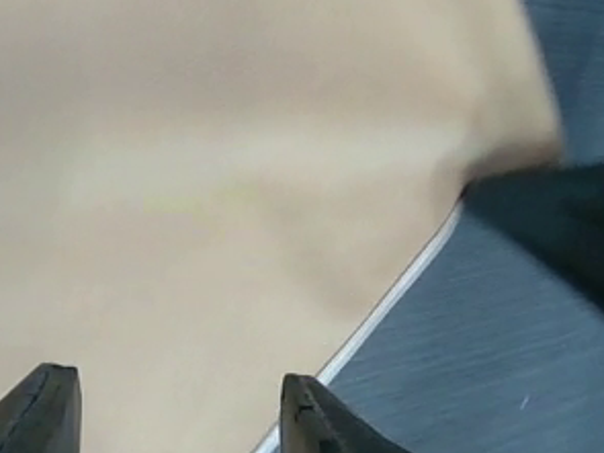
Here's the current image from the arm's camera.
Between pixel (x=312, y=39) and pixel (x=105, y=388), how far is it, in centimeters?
Just about 12.5 cm.

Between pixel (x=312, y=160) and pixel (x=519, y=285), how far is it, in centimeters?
Just about 16.3 cm.

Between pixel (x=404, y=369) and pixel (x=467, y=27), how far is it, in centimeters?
Just about 14.3 cm.

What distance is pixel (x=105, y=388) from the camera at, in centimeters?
Estimated at 24.5 cm.

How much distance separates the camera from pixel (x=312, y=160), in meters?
Roughly 0.271 m from the viewpoint.

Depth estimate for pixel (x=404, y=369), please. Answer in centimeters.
35.3 cm.

